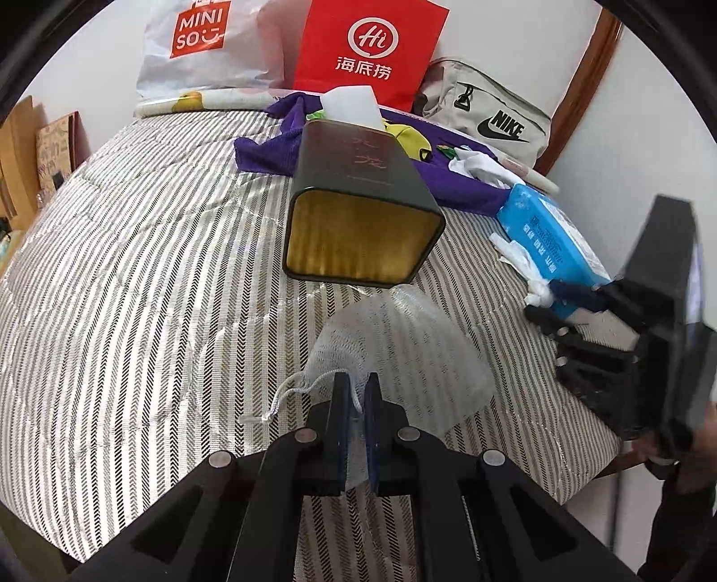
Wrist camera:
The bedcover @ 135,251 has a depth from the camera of 13.8 centimetres.
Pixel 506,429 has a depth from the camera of 14.0 centimetres.
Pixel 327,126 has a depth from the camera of 16.6 centimetres.
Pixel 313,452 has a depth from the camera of 7.0 centimetres.
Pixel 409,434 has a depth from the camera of 7.5 centimetres.
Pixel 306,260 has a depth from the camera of 15.0 centimetres.
